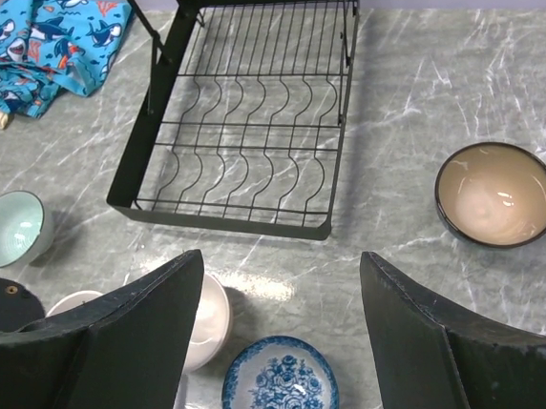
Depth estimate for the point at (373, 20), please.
60 centimeters
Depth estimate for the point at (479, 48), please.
54 centimeters
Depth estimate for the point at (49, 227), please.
53 centimeters
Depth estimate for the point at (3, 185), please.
64 centimeters
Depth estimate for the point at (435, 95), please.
52 centimeters
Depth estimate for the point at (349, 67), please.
53 centimeters
